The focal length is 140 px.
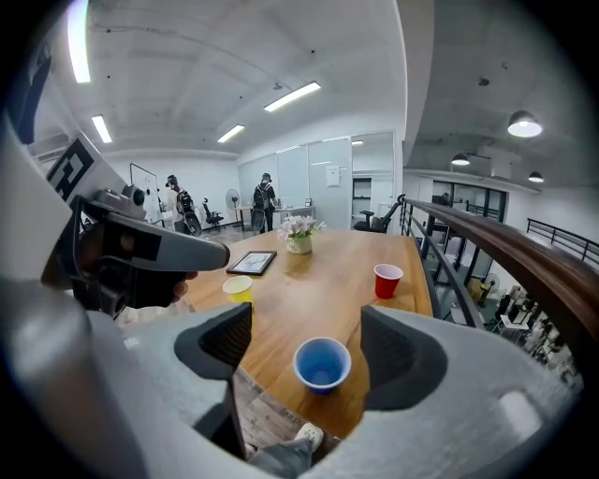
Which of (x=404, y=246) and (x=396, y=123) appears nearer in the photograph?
(x=404, y=246)

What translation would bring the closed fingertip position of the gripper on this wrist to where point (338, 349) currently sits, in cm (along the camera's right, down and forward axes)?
(5.8, 11.3, 6.4)

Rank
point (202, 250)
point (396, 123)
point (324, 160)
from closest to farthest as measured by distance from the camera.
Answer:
point (202, 250) → point (396, 123) → point (324, 160)

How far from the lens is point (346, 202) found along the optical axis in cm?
318.3

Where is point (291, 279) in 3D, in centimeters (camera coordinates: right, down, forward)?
(-3.9, 14.9, 47.3)

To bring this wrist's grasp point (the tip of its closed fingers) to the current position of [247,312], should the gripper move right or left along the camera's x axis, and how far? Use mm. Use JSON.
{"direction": "left", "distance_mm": 27}

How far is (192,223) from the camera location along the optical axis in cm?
203.4

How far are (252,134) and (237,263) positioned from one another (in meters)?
5.226

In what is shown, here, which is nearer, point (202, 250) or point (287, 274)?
point (202, 250)

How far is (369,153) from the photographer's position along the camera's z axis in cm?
401.6

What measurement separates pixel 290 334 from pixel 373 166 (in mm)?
5218

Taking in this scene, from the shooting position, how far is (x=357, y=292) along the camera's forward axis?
0.383 meters

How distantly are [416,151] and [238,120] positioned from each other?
5806 millimetres

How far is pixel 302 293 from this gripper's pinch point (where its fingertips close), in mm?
317

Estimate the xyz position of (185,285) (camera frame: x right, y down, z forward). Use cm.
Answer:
(-11.9, 5.1, 11.5)

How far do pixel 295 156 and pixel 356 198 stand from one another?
298.6 centimetres

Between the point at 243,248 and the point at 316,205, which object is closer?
the point at 243,248

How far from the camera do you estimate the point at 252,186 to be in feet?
15.744

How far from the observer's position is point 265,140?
3.989 m

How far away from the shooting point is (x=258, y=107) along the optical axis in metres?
2.771

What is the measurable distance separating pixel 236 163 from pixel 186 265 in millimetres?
6337

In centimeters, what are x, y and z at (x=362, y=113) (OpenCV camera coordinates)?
(129.7, -266.3, 236.9)

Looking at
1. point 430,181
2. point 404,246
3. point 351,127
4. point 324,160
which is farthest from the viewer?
point 430,181

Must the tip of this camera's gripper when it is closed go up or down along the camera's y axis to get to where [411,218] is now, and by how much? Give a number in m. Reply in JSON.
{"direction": "up", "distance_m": 0.320}

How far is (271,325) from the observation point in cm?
29.1

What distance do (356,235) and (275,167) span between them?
392.7cm

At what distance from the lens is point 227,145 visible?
14.217 ft
